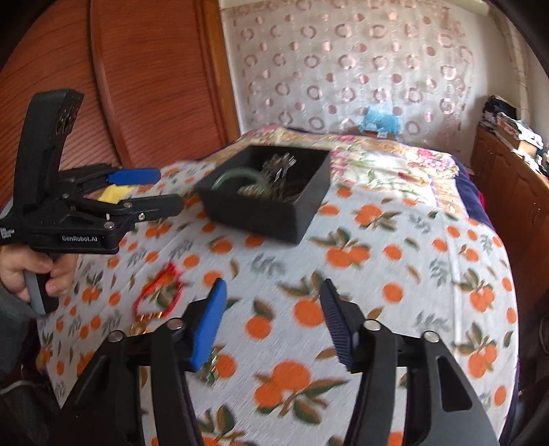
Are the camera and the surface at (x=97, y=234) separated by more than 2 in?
yes
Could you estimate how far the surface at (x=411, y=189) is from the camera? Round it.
0.74 m
